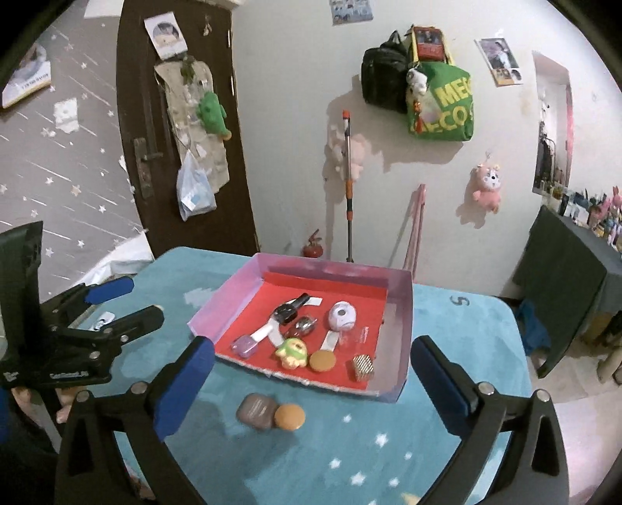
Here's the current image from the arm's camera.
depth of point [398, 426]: 239 mm
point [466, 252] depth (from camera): 1201 mm
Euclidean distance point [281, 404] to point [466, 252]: 1358 mm
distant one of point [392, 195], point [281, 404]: Point [392, 195]
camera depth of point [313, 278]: 473 mm
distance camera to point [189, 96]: 796 mm
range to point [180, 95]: 746 mm
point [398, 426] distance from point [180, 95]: 1325 mm
